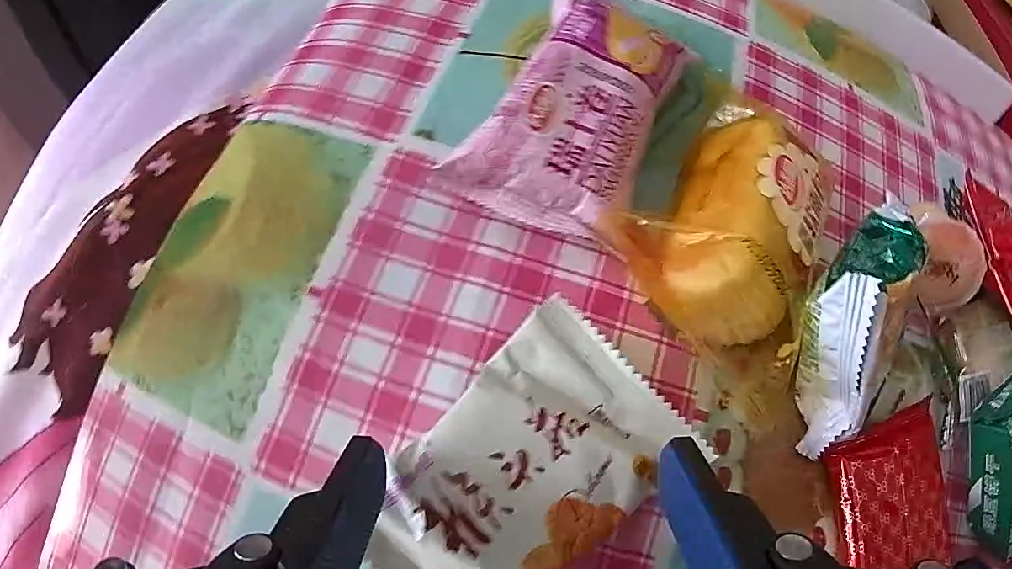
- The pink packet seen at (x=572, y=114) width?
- 4.7 centimetres
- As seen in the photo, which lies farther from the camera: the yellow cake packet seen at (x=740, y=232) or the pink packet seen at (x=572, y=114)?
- the pink packet
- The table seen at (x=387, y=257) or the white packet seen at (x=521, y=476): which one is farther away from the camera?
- the table
